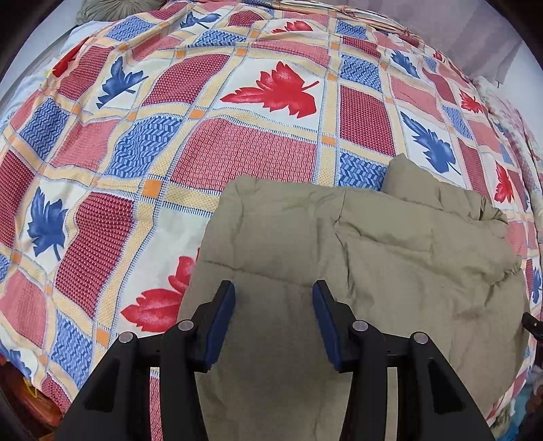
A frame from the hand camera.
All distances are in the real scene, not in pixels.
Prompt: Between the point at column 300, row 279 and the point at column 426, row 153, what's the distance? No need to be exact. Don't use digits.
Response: three hundred twenty-one millimetres

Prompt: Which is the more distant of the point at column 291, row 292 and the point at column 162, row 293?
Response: the point at column 162, row 293

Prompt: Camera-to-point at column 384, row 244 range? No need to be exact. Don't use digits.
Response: one hundred fifty-two millimetres

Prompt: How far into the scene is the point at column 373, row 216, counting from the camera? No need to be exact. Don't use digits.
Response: one hundred sixty millimetres

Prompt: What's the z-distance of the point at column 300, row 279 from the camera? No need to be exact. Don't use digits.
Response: one hundred thirty-six millimetres

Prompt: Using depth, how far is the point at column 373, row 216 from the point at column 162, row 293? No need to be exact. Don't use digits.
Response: one hundred ninety-nine millimetres

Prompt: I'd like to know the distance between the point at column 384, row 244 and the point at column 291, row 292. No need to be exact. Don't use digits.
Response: eighty-five millimetres

